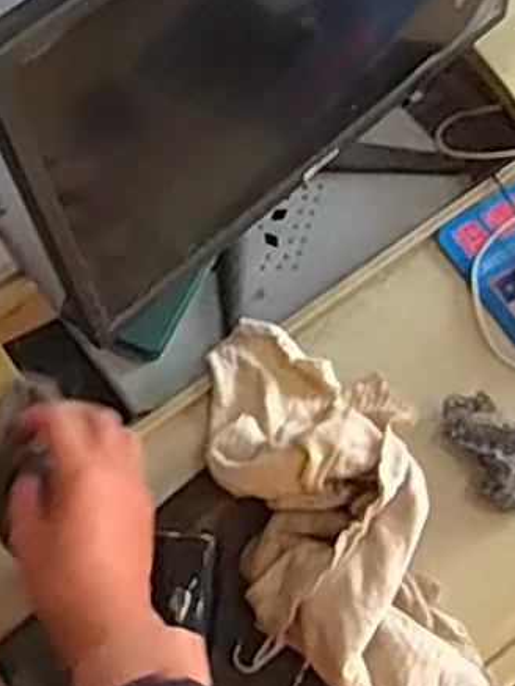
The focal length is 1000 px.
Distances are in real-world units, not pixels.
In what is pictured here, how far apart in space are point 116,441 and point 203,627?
0.14m

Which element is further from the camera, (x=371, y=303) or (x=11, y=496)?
(x=371, y=303)

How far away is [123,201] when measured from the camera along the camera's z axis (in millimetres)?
865

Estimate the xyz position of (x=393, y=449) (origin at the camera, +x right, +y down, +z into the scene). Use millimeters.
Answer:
(92, 72, 689)

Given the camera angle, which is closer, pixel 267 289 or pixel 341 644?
pixel 341 644

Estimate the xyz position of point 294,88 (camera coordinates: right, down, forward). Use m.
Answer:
(0.035, -0.239, 0.921)

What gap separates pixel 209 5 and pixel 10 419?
47.9cm

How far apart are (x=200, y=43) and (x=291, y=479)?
0.45m

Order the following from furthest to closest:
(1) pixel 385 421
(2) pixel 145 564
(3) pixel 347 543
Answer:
1. (1) pixel 385 421
2. (3) pixel 347 543
3. (2) pixel 145 564

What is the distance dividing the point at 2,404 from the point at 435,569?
33.3 centimetres

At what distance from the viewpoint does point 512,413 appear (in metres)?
0.74

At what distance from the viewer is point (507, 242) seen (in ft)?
2.61

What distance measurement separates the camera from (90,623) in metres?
0.54

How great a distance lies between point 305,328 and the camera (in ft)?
2.52

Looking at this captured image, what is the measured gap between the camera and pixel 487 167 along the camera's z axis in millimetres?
837

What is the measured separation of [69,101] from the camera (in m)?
0.88

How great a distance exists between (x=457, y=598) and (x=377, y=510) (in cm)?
12.4

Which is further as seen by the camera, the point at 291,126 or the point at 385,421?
the point at 291,126

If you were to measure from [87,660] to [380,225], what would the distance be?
0.45 m

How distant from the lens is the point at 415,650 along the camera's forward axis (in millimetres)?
662

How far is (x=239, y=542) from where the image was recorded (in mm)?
692

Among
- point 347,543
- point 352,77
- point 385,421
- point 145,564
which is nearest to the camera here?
point 145,564

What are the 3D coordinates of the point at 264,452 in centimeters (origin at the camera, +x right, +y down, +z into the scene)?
(0.5, 7.4, 68.8)
